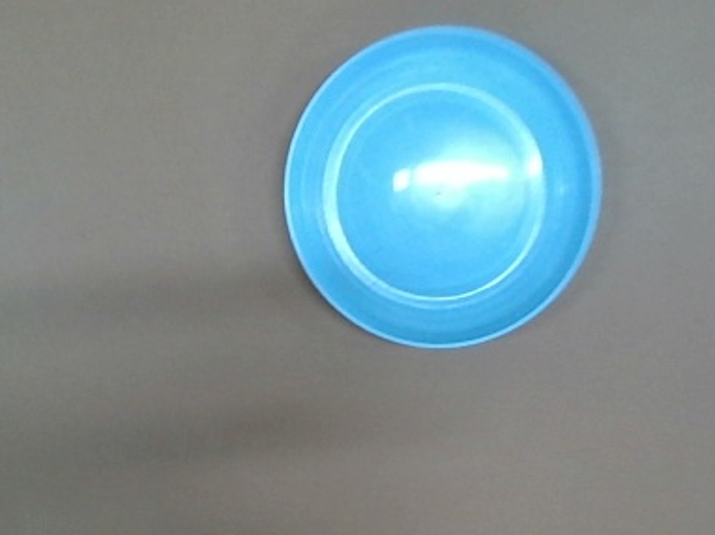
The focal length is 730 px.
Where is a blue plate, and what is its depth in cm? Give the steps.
Pixel: (444, 173)
Edges: (442, 27), (442, 347)
Span in pixels = 347 − 27 = 320 px
Physical span ≈ 19.8 cm
Distance = focal length × physical span ÷ span in pixels = 730 × 19.8 ÷ 320 = 45.2 cm
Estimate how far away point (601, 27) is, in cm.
45.6
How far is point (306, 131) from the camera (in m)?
0.45
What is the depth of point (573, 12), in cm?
45.5
